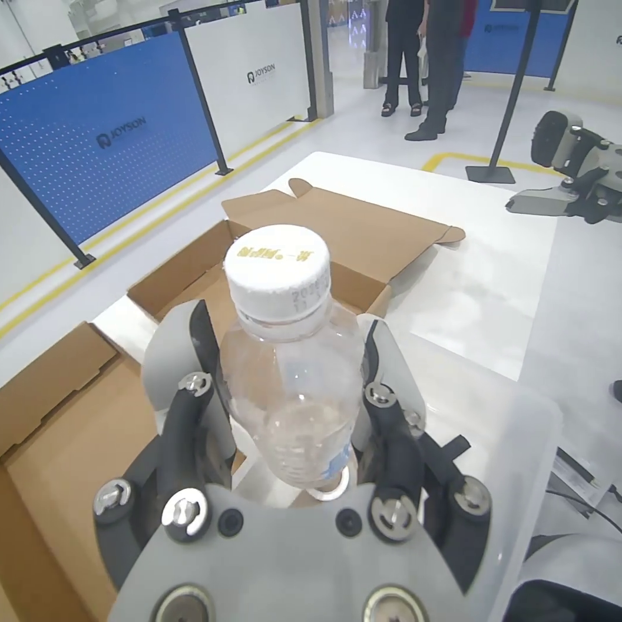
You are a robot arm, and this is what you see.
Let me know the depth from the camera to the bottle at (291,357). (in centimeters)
I'd estimate 9.8 centimeters.
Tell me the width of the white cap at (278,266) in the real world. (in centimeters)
Approximately 3.1 centimeters.
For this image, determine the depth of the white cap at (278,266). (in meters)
Estimated at 0.084 meters.
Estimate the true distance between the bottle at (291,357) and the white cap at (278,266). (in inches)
Straight line: 1.3 inches.
